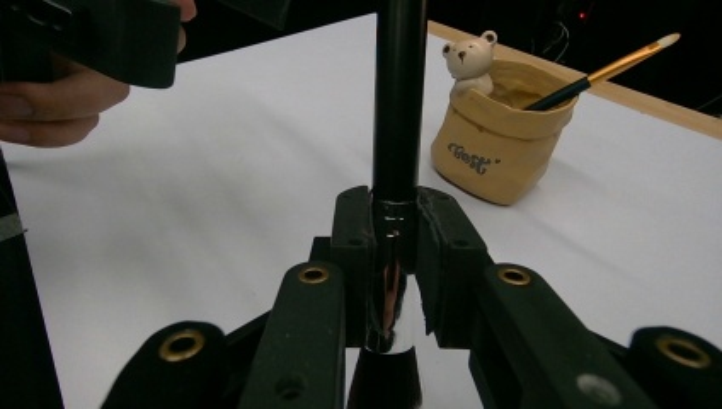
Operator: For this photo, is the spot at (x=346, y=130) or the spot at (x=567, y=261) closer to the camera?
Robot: It looks like the spot at (x=567, y=261) is nearer.
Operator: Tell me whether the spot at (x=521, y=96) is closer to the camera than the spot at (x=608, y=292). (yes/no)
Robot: no
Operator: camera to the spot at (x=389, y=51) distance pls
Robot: I'd estimate 7.4 cm.
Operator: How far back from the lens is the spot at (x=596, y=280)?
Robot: Close to 22.0 cm.
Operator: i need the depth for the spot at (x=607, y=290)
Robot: 21.5 cm or so.
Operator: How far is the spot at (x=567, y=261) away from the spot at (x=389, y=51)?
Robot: Just about 21.1 cm.
